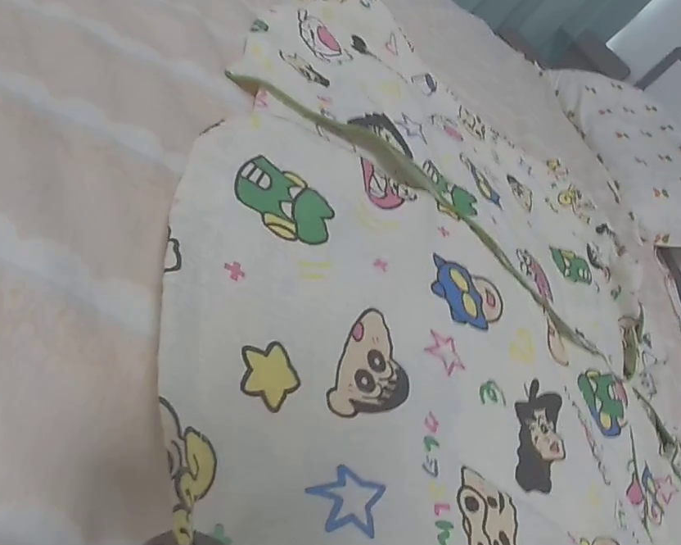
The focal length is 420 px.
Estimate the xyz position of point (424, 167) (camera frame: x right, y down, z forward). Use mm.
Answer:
(57, -69, 293)

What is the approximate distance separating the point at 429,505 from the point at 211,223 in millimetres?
128

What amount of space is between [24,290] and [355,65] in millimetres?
307

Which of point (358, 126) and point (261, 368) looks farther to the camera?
point (358, 126)

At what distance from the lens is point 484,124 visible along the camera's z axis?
477mm

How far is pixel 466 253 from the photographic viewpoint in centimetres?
24.7

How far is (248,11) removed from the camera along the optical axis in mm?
314

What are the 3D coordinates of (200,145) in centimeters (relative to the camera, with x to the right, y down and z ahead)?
(-5.8, -5.7, 17.7)

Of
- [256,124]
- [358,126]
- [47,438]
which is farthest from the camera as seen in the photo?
[358,126]

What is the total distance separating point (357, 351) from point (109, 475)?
94 mm

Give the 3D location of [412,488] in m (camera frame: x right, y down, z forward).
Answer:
(0.029, 0.073, 0.142)

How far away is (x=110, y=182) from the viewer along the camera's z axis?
0.15 m

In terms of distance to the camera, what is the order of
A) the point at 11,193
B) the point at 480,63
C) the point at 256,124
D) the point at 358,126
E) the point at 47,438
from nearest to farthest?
the point at 47,438 < the point at 11,193 < the point at 256,124 < the point at 358,126 < the point at 480,63

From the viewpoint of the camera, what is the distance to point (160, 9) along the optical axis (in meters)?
0.25

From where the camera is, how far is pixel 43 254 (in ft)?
0.38

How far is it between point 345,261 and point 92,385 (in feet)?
0.35

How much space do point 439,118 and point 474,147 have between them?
4.8cm

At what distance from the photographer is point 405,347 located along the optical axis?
174 millimetres

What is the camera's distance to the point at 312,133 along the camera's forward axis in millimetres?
218

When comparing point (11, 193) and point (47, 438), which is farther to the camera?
point (11, 193)

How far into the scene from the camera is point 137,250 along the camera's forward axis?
0.457ft

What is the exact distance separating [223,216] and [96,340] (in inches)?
2.51

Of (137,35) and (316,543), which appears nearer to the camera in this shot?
(316,543)
